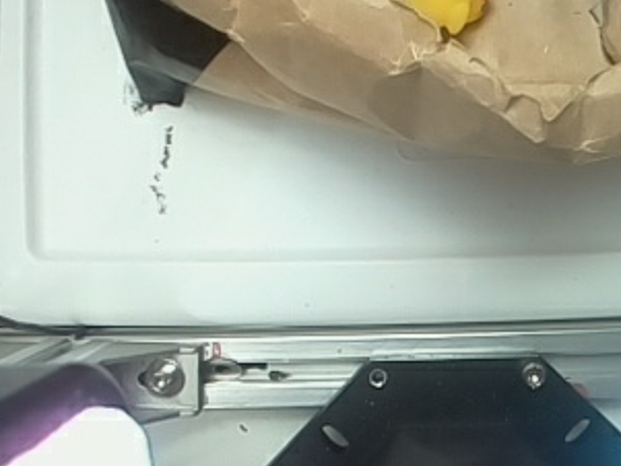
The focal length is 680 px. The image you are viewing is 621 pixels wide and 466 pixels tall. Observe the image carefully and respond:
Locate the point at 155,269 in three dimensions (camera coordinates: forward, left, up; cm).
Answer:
(29.0, 6.4, -1.5)

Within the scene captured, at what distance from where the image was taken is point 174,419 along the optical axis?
0.960 ft

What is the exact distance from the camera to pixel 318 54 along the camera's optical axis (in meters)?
0.17

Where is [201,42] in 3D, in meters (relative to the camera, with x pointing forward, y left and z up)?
(0.195, 0.032, 0.055)

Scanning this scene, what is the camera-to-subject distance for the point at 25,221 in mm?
295

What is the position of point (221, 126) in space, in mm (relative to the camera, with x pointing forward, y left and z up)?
(284, 37, 44)

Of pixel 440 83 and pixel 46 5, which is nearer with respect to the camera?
pixel 440 83

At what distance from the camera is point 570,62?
0.881 feet

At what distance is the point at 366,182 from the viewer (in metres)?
0.28

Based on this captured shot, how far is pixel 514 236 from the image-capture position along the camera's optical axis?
27.2 cm

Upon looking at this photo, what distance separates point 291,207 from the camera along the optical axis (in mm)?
282

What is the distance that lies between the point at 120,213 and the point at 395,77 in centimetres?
16.7

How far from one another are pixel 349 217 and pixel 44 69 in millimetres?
145

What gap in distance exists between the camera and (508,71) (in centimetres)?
27.1

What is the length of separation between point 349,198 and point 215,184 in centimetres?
5.6

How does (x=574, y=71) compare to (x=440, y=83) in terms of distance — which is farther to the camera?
(x=574, y=71)

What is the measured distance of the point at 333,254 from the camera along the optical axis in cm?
28.1

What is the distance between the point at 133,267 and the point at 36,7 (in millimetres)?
120

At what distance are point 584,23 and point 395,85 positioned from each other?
14.9 cm

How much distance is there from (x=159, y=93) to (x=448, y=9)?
122 mm
